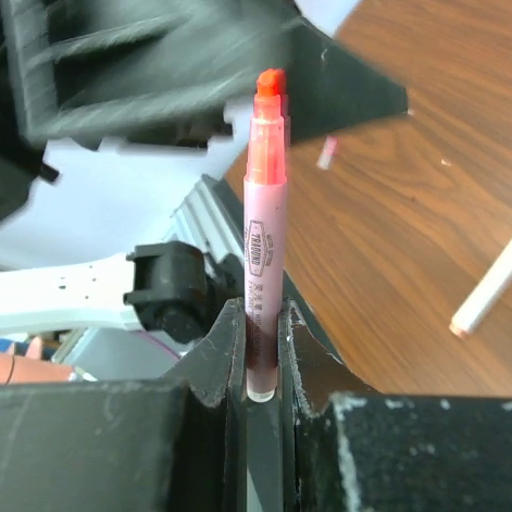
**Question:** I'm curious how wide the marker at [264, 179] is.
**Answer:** 1.1 centimeters

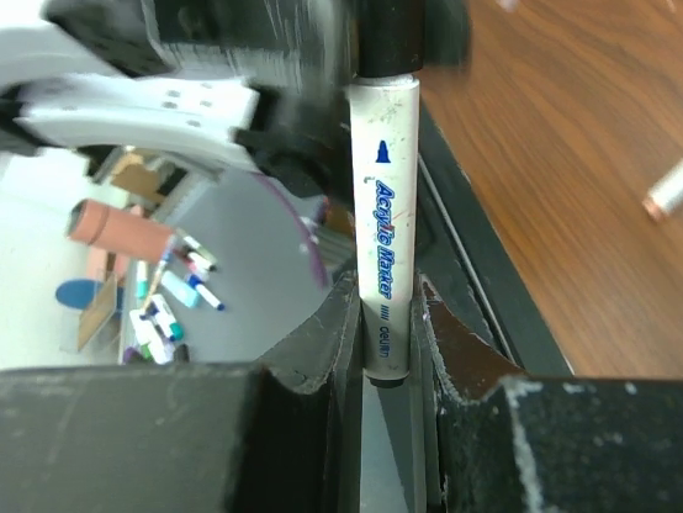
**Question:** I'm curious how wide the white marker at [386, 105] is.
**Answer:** 1.3 centimeters

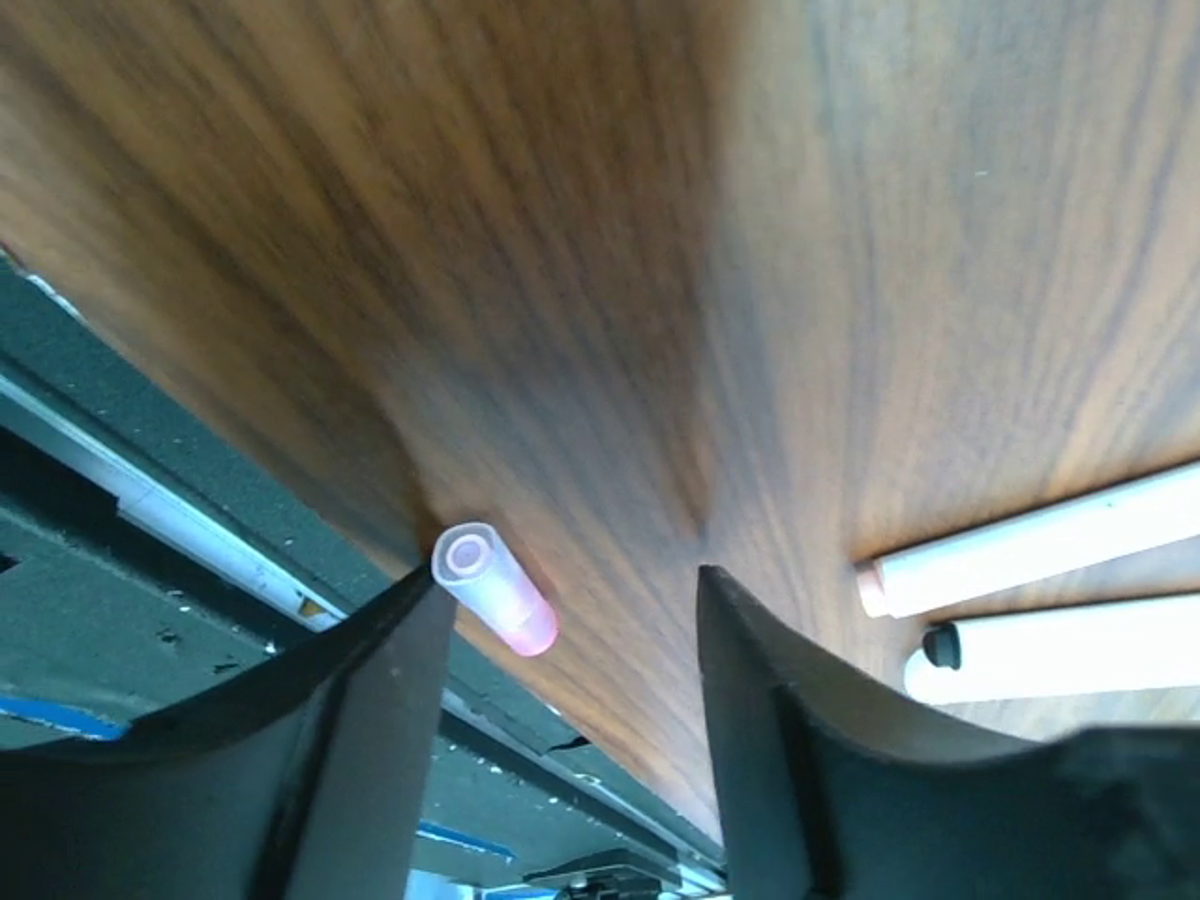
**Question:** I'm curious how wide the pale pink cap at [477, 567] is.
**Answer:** 1.2 centimeters

